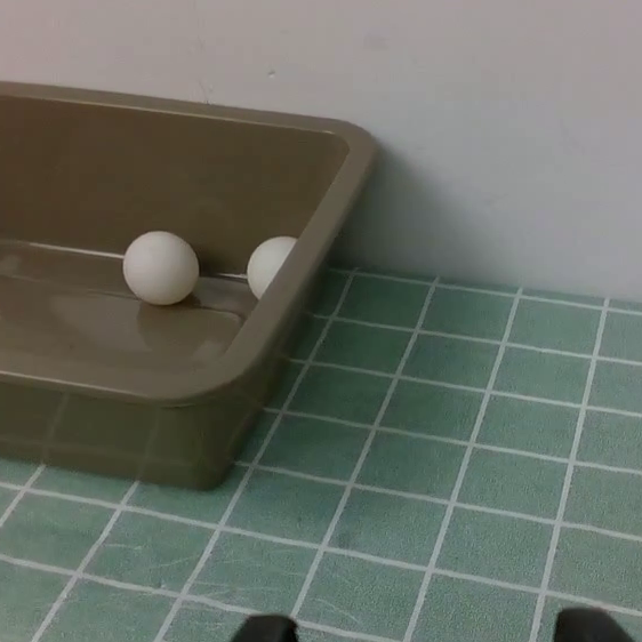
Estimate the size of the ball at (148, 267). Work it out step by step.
Actual size ≈ 4.0 cm
Edges: (122, 267), (198, 267)
Size in pixels = 198 − 122 = 76 px
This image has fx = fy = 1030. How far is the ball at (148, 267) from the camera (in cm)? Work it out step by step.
Depth = focal length × actual size / size in pixels = 1030 × 4.0 / 76 = 54.2 cm
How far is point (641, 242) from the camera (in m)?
0.561
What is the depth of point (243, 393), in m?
0.458
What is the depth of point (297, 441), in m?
0.506
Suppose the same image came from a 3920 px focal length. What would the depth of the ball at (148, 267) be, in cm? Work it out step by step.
Depth = focal length × actual size / size in pixels = 3920 × 4.0 / 76 = 206.3 cm
